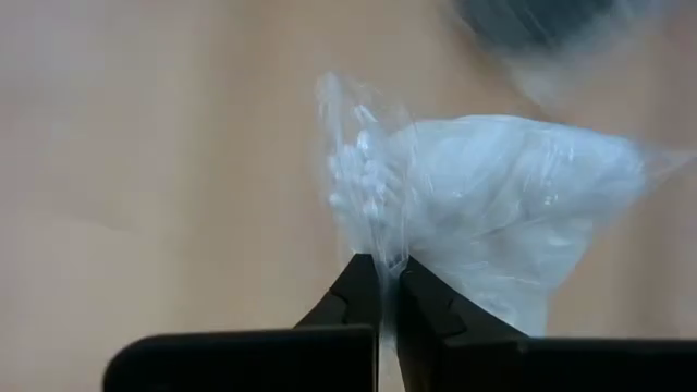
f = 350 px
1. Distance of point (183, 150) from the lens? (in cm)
20.7 cm.
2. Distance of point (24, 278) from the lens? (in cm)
22.4 cm.
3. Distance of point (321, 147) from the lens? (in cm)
19.3 cm.
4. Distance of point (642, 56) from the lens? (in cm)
16.5 cm.
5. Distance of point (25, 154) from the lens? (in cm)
22.8 cm.
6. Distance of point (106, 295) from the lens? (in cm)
21.3 cm.
